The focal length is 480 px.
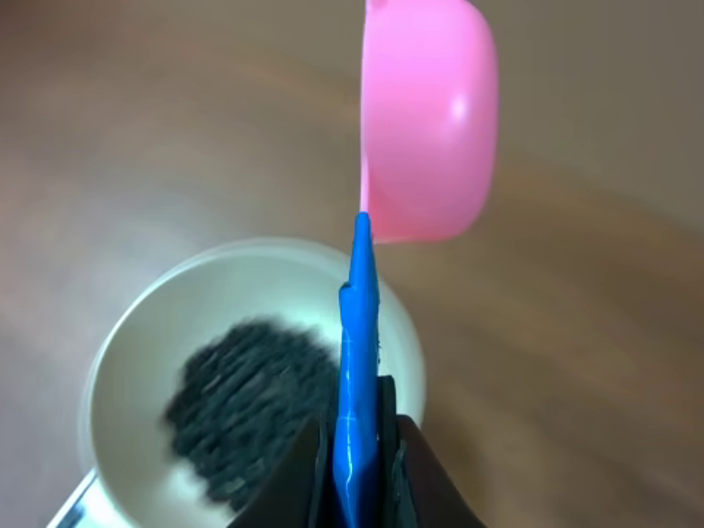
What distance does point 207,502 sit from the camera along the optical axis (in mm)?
264

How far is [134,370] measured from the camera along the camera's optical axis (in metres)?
0.269

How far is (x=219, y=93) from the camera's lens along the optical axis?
0.518 m

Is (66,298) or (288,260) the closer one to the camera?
(288,260)

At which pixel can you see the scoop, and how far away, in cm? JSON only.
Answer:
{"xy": [429, 118], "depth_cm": 11.8}

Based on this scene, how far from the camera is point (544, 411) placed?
33.1cm

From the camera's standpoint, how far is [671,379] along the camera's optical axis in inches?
13.43

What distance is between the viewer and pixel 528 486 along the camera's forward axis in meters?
0.305

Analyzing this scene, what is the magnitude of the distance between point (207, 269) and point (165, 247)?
14.8 centimetres

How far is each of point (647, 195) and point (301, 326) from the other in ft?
1.076

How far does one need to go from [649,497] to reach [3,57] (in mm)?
760

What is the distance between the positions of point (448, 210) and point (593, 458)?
27.1 cm

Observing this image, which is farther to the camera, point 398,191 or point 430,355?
point 430,355

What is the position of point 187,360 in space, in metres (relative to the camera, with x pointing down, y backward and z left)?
(0.061, -0.304, 0.105)

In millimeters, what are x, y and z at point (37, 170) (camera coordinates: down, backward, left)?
(-90, -460, 303)

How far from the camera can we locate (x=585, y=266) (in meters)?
0.393

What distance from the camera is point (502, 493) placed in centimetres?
30.4

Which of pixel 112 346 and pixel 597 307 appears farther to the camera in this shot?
pixel 597 307
